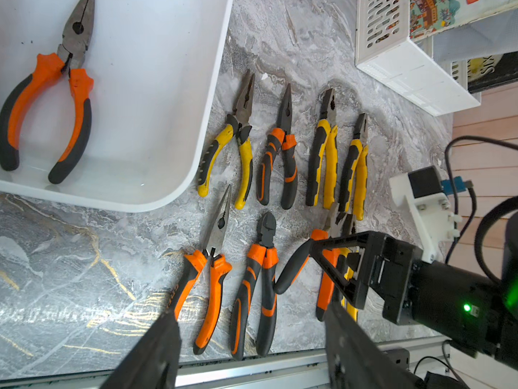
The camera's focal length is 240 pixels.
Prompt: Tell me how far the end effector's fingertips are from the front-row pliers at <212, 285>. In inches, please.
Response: 7.1 inches

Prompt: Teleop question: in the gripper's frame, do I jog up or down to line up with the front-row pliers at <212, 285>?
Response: down

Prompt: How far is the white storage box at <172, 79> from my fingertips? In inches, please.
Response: 9.3 inches

